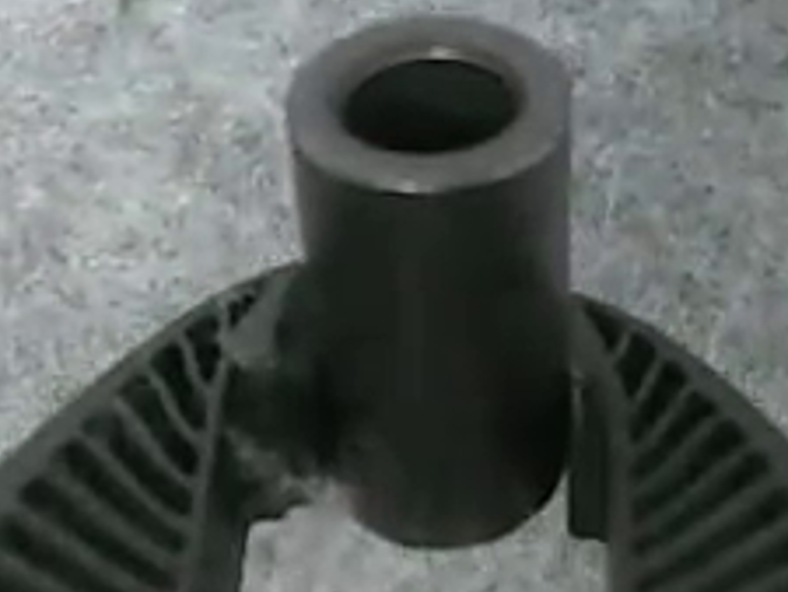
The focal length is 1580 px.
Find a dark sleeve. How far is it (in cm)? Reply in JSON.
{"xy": [429, 243], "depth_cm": 10.9}
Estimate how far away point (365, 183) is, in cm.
10.7
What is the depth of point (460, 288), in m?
0.111
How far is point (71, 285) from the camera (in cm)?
24.5
